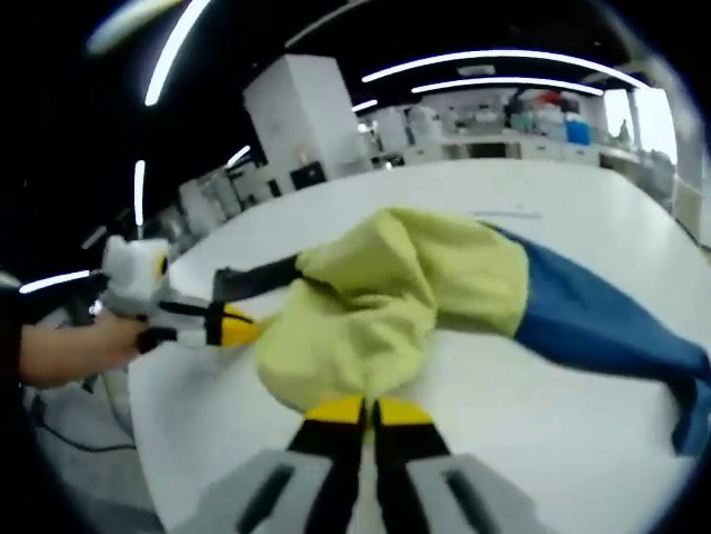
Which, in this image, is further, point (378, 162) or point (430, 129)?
point (378, 162)

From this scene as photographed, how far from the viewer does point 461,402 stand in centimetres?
12.4

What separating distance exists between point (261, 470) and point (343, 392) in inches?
3.36

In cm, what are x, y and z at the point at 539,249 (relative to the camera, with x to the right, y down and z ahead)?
(19.8, -4.4, 20.7)

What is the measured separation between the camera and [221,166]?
4.489m

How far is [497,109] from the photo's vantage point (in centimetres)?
354.1

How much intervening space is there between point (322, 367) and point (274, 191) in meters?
3.505

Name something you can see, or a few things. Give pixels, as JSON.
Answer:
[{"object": "blue sleeve", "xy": [606, 323]}]

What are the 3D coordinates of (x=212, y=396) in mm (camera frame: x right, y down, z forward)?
(-155, 110, 184)

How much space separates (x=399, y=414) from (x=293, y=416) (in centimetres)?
9.7

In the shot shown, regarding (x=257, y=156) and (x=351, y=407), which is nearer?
(x=351, y=407)

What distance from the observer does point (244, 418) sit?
0.155 meters

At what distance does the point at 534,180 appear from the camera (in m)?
0.411

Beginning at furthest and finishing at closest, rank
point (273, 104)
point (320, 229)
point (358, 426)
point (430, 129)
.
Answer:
point (273, 104), point (430, 129), point (320, 229), point (358, 426)

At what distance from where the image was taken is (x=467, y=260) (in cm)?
16.9

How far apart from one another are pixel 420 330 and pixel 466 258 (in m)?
0.073

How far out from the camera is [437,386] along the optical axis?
0.140 m

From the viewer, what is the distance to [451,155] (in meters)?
2.090
